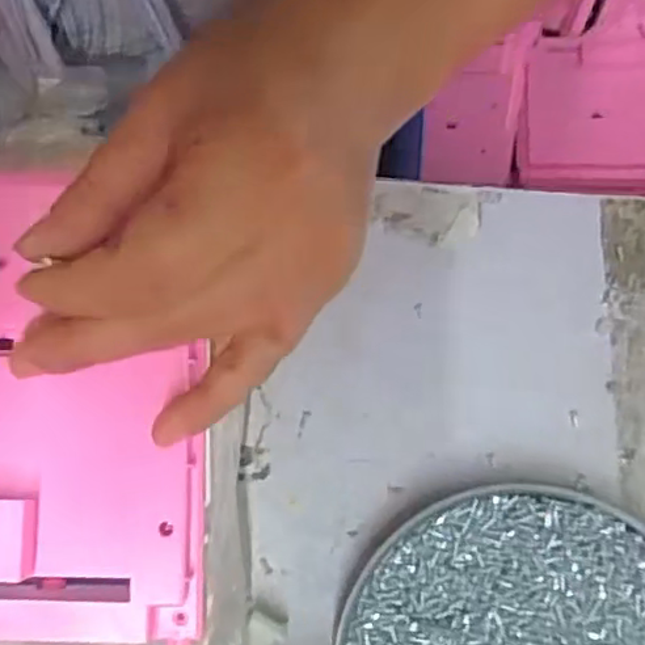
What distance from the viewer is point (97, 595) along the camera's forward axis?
0.217m

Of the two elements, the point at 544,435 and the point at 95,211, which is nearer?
the point at 95,211

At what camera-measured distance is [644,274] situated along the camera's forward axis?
1.082 feet

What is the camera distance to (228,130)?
0.565 feet

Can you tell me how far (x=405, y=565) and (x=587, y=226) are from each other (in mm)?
162

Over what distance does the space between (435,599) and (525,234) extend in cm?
15.3

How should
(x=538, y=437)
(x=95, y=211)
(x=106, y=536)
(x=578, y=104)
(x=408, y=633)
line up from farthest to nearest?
(x=578, y=104) → (x=538, y=437) → (x=408, y=633) → (x=106, y=536) → (x=95, y=211)

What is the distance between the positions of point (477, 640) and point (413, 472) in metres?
0.063

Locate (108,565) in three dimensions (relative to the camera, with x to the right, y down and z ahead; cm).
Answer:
(-6.7, 7.6, 21.9)

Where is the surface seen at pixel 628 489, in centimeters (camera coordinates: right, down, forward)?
(11.6, 6.6, 30.7)

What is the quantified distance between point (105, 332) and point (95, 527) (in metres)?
0.070

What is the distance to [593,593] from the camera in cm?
27.5

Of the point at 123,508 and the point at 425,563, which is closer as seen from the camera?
the point at 123,508

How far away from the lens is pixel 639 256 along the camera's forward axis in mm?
331

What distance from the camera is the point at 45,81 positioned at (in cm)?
26.1

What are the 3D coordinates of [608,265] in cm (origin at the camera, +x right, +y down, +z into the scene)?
(11.6, -2.3, 33.0)

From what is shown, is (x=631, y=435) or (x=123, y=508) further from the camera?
(x=631, y=435)

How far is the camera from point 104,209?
0.189 metres

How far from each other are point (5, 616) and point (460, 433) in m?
0.184

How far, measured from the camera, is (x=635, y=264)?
331mm

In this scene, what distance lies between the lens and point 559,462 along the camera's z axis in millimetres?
306

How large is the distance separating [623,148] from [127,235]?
0.689 meters

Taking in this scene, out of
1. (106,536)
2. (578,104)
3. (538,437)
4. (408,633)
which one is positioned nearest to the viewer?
(106,536)
